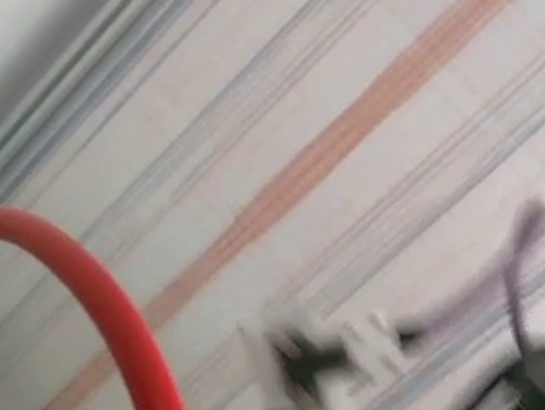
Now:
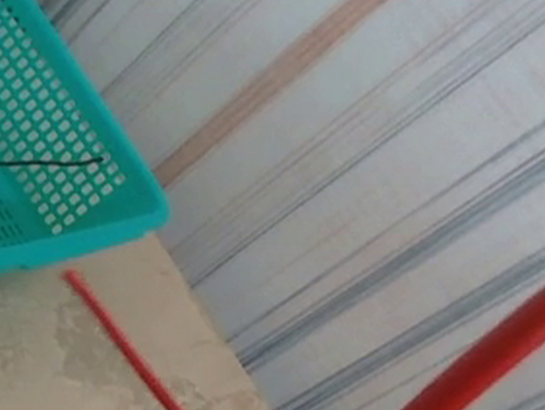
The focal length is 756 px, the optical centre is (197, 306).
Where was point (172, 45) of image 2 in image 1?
[44, 300]
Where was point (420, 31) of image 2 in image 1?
[268, 283]
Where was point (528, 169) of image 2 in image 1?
[381, 403]
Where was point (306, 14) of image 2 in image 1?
[164, 269]
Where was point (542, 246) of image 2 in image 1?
out of view
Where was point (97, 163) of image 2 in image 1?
out of view
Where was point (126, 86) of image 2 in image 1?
[3, 338]
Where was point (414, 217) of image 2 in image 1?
out of view
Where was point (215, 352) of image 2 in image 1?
out of view
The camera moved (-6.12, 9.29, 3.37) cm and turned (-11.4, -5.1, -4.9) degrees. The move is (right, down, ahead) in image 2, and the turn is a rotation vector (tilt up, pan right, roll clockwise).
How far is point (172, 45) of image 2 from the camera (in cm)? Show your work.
Match in image 1: (44, 300)
Lens distortion: small
With the camera's turn undone = (44, 300) rotated by (11.4, 5.1, 4.9) degrees = (118, 138)
Shift in y = 138 - 45 = 93 px
Pixels from centre = 138 - 306 = -168 px
Depth = (focal length × move down - pixels from centre × move ahead) / shift = (756 × 9.29 - (-168) × 3.37) / 93 = (7023.24 - (-566.16)) / 93 = 7589.4 / 93 = 81.6 cm
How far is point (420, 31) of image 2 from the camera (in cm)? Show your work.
Match in image 1: (268, 283)
Lens distortion: small
With the camera's turn undone = (268, 283) rotated by (11.4, 5.1, 4.9) degrees = (348, 138)
Shift in y = 138 - 31 = 107 px
Pixels from centre = 138 - 306 = -168 px
Depth = (focal length × move down - pixels from centre × move ahead) / shift = (756 × 9.29 - (-168) × 3.37) / 107 = (7023.24 - (-566.16)) / 107 = 7589.4 / 107 = 70.9 cm
